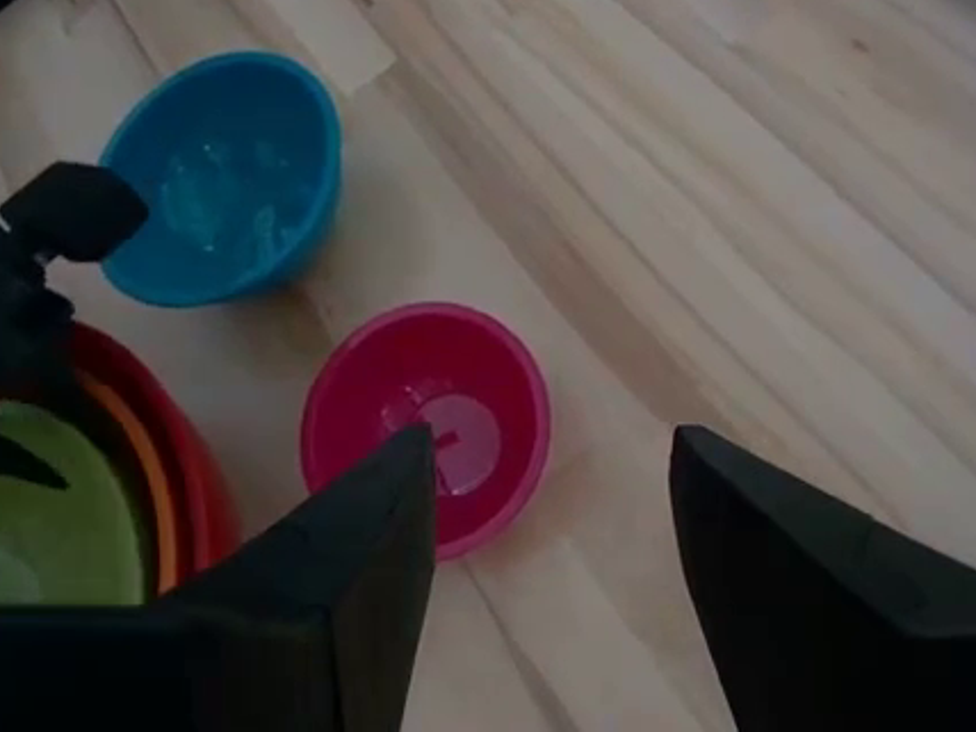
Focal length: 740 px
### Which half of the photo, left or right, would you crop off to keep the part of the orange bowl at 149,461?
right

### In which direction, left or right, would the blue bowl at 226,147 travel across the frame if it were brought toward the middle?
right

